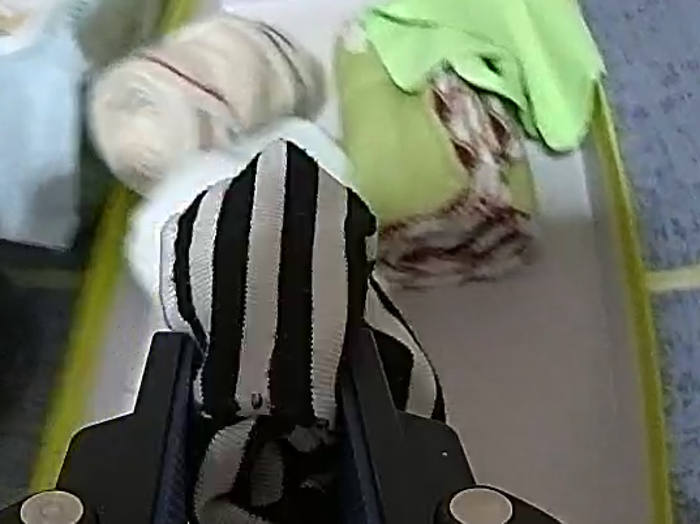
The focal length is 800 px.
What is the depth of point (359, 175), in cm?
23.6
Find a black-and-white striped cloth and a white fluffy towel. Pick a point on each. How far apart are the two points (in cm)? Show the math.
Black-and-white striped cloth: at (267, 260), depth ≈ 11.7 cm
White fluffy towel: at (209, 82), depth ≈ 24.4 cm
Offset across the image ≈ 4.0 cm
Depth offset = 24.4 − 11.7 = 12.7 cm
Distance = √(offset across the image² + depth offset²) = √(4.0² + 12.7²) = 13.3 cm
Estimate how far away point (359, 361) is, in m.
0.11
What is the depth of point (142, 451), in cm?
9.0
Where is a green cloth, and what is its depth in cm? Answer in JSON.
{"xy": [499, 18], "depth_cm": 25.6}
